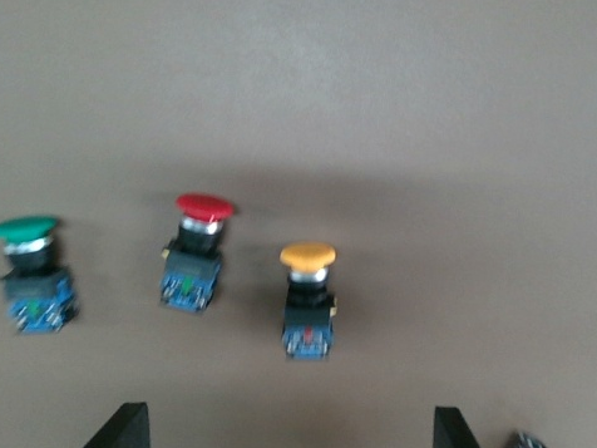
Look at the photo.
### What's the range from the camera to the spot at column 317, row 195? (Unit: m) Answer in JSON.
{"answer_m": 0.353}

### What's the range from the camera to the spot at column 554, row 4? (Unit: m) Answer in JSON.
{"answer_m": 0.322}

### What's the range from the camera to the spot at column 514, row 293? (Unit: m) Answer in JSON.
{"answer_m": 0.365}

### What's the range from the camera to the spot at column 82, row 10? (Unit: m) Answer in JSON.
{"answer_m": 0.330}

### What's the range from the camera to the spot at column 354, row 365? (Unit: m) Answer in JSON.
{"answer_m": 0.381}

